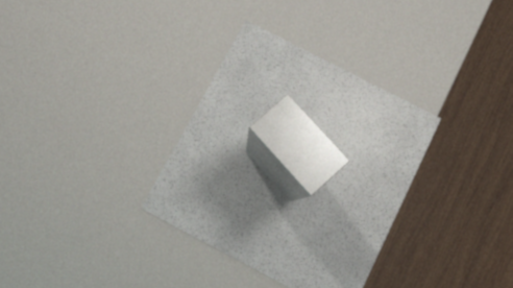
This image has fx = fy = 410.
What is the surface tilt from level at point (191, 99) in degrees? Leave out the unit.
0
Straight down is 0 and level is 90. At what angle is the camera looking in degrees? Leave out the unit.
10
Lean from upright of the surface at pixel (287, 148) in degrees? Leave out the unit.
90
